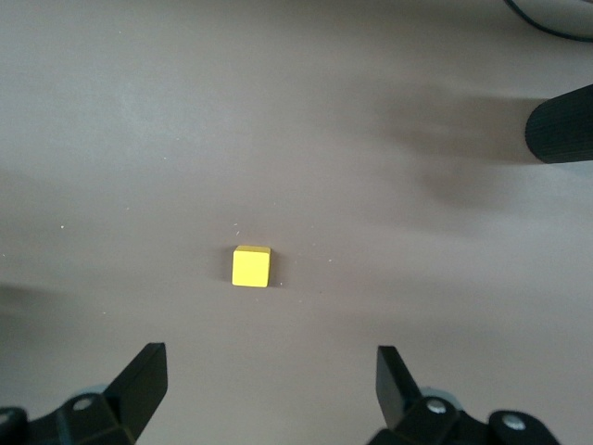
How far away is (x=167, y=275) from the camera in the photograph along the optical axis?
548 mm

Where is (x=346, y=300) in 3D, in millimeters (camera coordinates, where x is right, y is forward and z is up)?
(74, 554, -119)

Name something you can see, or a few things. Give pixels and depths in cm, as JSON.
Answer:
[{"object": "block", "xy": [250, 267], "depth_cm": 49.2}]

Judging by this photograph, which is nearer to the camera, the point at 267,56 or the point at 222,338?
the point at 267,56

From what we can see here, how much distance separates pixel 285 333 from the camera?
55.9 centimetres

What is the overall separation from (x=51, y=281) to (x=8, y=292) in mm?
69

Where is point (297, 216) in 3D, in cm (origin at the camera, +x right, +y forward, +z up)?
(-0.1, 54.0, 1.1)

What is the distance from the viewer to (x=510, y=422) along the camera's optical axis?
0.312 ft

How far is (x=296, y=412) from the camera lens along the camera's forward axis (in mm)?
573

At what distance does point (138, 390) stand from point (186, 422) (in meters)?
0.536

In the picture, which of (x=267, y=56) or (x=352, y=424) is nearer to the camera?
(x=267, y=56)

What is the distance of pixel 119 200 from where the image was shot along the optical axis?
1.757 ft

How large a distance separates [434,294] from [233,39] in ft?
1.586

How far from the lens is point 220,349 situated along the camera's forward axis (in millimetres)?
561

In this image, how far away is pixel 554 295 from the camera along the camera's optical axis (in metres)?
0.555

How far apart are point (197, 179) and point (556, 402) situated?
2.195ft

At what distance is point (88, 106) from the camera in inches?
20.51

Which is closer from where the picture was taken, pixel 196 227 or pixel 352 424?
pixel 196 227
